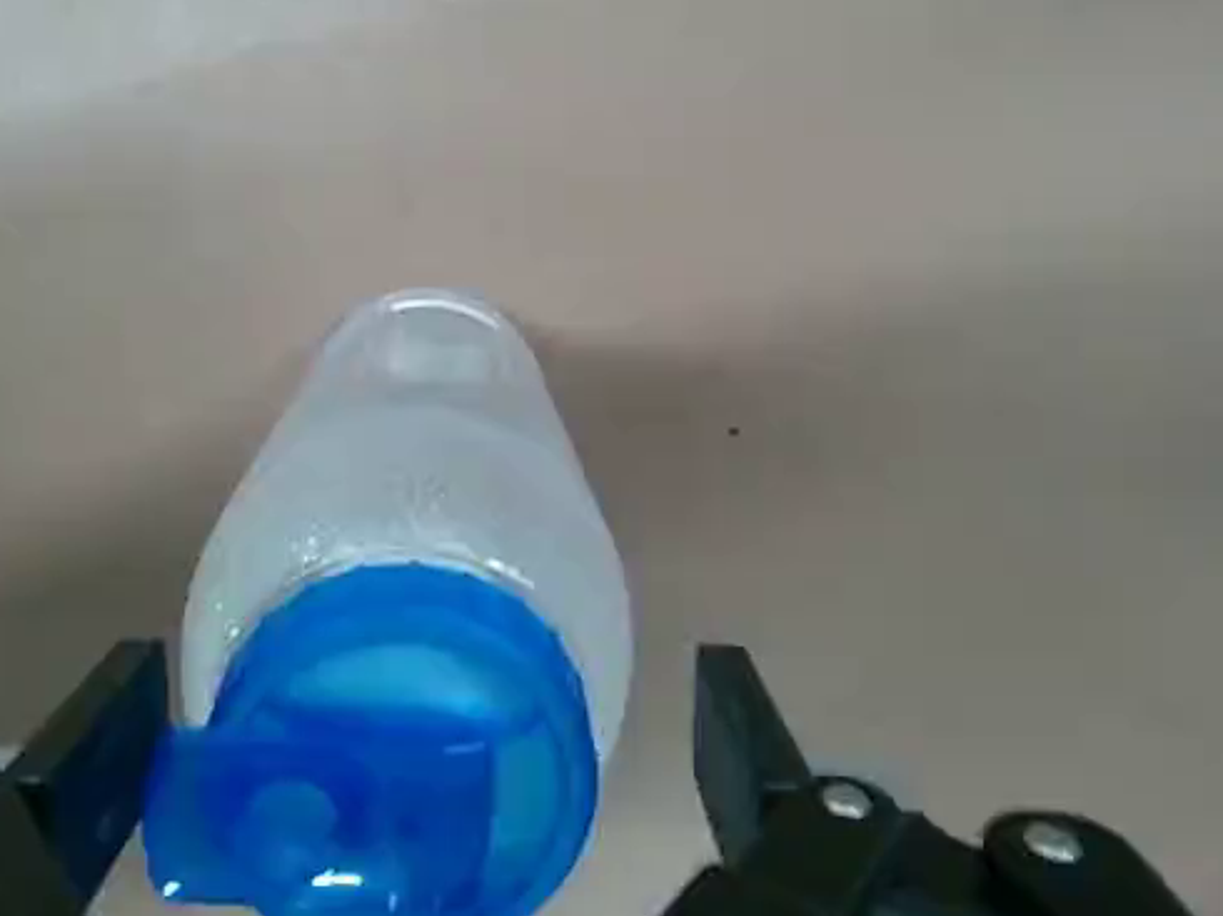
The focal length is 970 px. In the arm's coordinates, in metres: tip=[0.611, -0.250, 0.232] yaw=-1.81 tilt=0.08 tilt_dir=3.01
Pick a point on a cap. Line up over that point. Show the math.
Cap: at (388, 762)
Spot straight below the gripper: (437, 664)
Gap right in the image ≈ -0.005 m
Gap up in the image ≈ 0.002 m
Image right, in the arm's axes = (cos(yaw), sin(yaw)) = (cos(-1.81), sin(-1.81)) = (-0.237, -0.972)
Image up, in the arm's axes = (-sin(yaw), cos(yaw)) = (0.972, -0.237)
Move = gap right × image right + gap up × image up = -0.005 × (-0.237, -0.972) + 0.002 × (0.972, -0.237) = (0.003, 0.004) m
New position = tip + move = (0.611, -0.250) + (0.003, 0.004) = (0.614, -0.246) m
Length of the move = √(0.003² + 0.004²) = 0.005 m
Lined up to begin with (within 0.02 m)? 0.005 < 0.02, so yes
